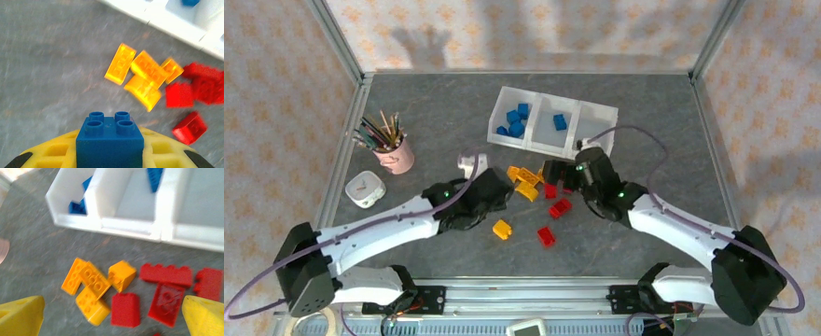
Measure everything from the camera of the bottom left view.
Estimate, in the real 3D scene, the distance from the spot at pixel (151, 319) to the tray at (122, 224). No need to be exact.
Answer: about 0.15 m
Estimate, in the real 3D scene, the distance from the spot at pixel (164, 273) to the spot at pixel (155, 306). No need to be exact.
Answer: about 0.04 m
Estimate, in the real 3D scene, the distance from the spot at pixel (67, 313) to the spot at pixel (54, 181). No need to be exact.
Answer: about 0.27 m
